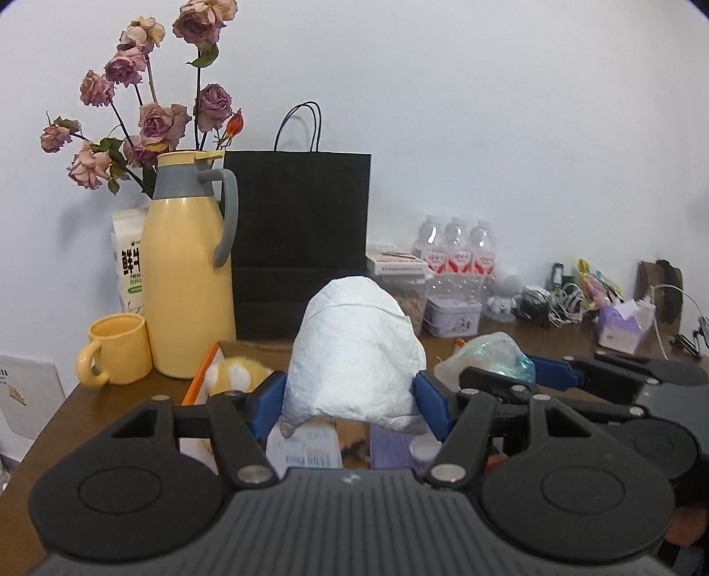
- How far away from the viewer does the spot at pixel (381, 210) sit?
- ~672 mm
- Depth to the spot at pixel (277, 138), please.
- ~585 mm
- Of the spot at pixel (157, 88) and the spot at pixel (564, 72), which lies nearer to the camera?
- the spot at pixel (157, 88)
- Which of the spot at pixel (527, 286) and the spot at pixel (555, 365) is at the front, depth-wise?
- the spot at pixel (555, 365)
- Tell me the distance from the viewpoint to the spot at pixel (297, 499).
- ~52 mm
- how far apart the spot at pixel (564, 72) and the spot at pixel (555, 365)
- ~928 mm
